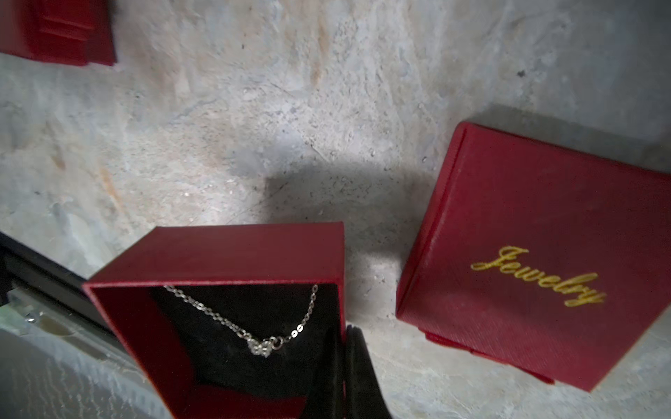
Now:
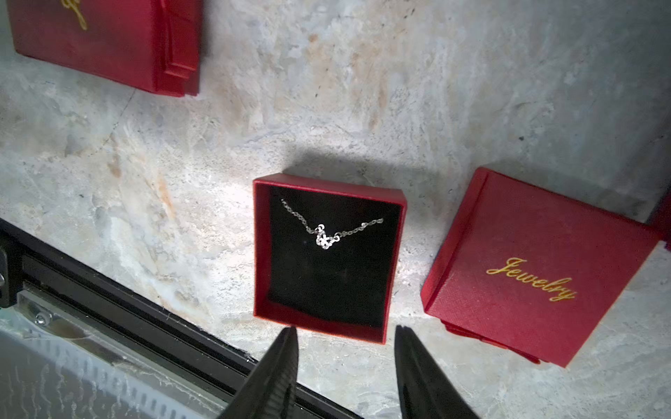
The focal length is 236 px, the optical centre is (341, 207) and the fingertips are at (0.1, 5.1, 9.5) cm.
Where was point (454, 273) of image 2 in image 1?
[426, 274]
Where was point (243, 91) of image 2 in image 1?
[162, 53]
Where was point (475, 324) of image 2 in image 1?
[460, 334]
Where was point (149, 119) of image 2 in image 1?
[76, 100]
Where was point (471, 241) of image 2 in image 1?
[448, 229]
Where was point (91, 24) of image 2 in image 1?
out of view
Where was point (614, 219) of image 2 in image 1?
[665, 183]
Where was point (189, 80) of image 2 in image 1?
[91, 44]
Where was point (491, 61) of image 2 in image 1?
out of view
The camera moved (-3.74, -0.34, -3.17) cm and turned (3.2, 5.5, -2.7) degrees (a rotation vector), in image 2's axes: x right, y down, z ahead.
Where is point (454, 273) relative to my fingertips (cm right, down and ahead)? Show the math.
In image 1: (426, 274)
Lens distortion: small
Corrected for the turn = (426, 274) rotated by (-3.2, -5.5, 2.7) degrees = (399, 290)
Shift in x = 399 − 454 = -55 px
Pixels from centre = 399 − 341 = 58 px
Depth = (focal length × move right − pixels from centre × move ahead) ÷ shift = (236 × (-3.74) − 58 × (-3.17)) ÷ (-55) = (-882.64 − (-183.86)) ÷ (-55) = -698.78 ÷ (-55) = 12.7 cm
Right of the camera ≈ 6.1 cm
Down from the camera ≈ 3.3 cm
From the fingertips = (right, down, depth) − fingertips = (6.1, 3.3, 12.7) − (0.1, 5.1, 9.5) = (6.0, -1.8, 3.2) cm
Would closing now pinch that exact spot? no
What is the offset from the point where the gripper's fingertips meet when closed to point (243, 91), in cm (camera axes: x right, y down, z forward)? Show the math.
In image 1: (162, 53)
Lens distortion: small
Corrected for the turn = (162, 53) rotated by (-3.2, -5.5, 2.7) degrees = (139, 51)
Shift in x = 139 − 243 = -104 px
Pixels from centre = 139 − 341 = -202 px
Depth = (focal length × move right − pixels from centre × move ahead) ÷ shift = (236 × (-3.74) − (-202) × (-3.17)) ÷ (-104) = (-882.64 − 640.34) ÷ (-104) = -1522.98 ÷ (-104) = 14.6 cm
Right of the camera ≈ -6.1 cm
Down from the camera ≈ -6.7 cm
From the fingertips = (right, down, depth) − fingertips = (-6.1, -6.7, 14.6) − (0.1, 5.1, 9.5) = (-6.2, -11.8, 5.1) cm
Would closing now pinch that exact spot? no
